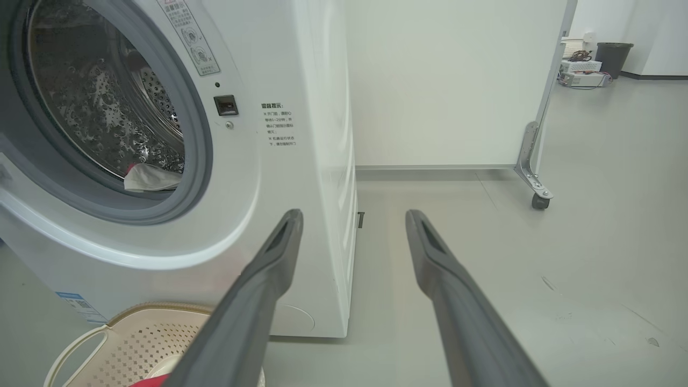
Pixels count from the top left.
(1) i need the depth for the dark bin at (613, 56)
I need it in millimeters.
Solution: 1988 millimeters
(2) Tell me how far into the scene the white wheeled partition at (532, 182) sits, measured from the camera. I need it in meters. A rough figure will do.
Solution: 0.81 meters
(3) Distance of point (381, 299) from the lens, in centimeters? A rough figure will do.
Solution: 56 centimeters
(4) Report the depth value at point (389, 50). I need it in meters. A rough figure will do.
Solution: 0.72 meters
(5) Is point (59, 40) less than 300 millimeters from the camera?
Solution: no
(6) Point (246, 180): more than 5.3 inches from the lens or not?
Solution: yes
